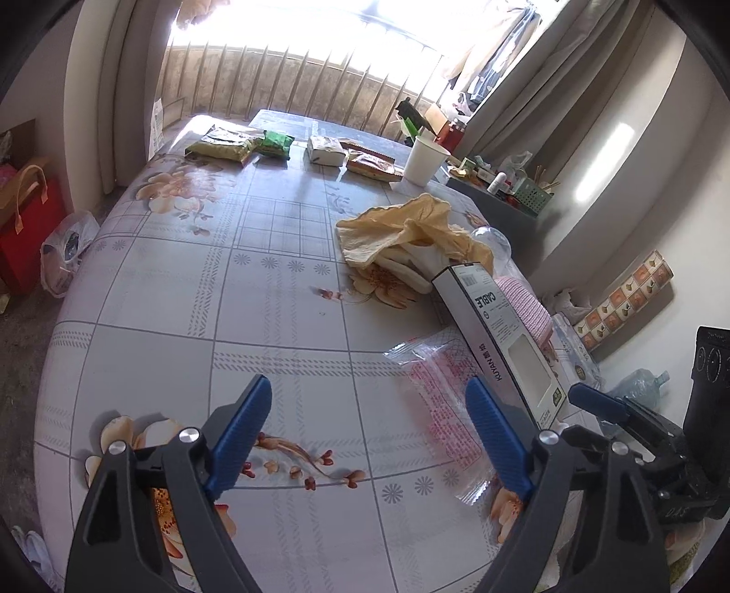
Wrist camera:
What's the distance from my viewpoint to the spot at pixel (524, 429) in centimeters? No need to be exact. 7
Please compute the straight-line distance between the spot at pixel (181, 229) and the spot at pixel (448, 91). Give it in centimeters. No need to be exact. 203
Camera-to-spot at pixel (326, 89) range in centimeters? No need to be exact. 159
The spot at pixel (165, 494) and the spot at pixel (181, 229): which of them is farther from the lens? spot at pixel (181, 229)
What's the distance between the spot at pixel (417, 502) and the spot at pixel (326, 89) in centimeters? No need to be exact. 226
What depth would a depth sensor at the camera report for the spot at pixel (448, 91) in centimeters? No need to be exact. 146
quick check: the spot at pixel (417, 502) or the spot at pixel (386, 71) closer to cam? spot at pixel (417, 502)
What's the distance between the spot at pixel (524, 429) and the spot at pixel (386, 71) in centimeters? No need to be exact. 227
